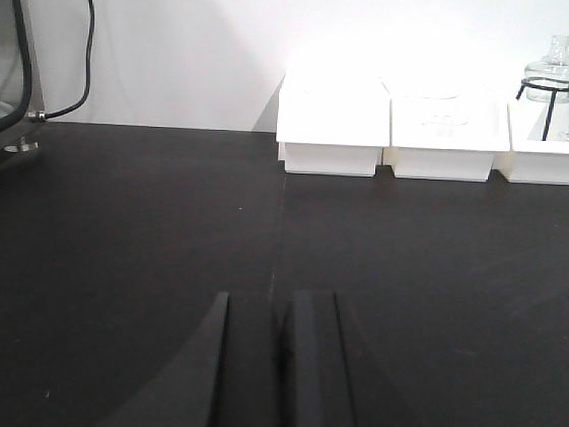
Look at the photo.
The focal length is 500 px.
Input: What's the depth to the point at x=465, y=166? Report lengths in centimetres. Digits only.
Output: 69.5
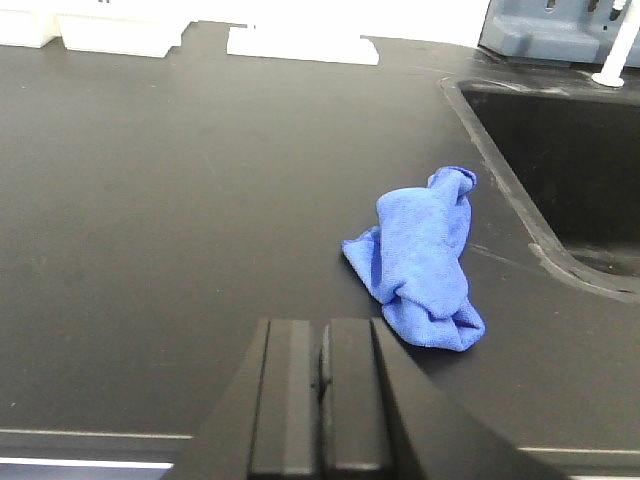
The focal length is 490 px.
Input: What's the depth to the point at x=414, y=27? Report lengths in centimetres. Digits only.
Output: 85.8
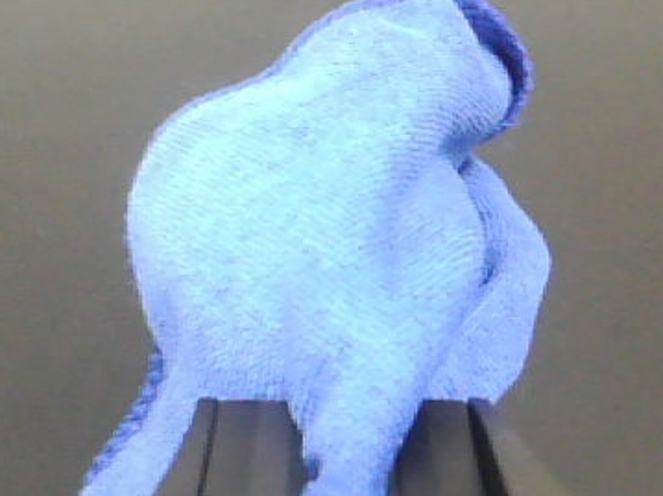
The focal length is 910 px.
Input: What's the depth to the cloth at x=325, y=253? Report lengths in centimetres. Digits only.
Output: 12.4
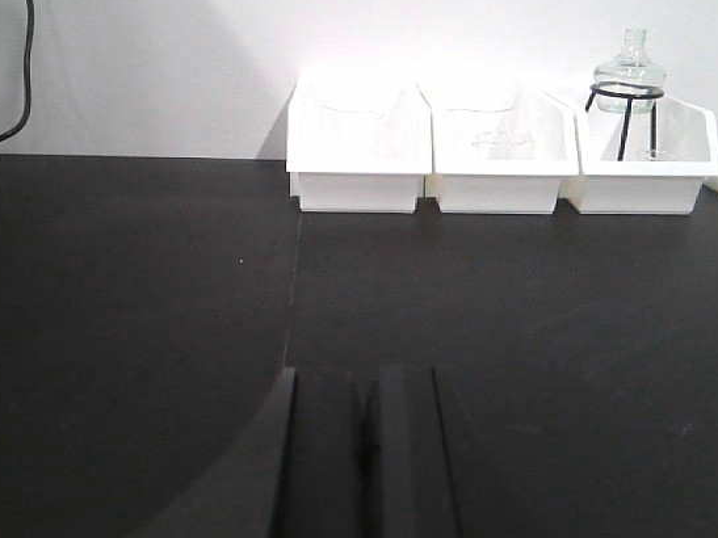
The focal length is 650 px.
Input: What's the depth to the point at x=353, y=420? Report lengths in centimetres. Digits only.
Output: 9.8
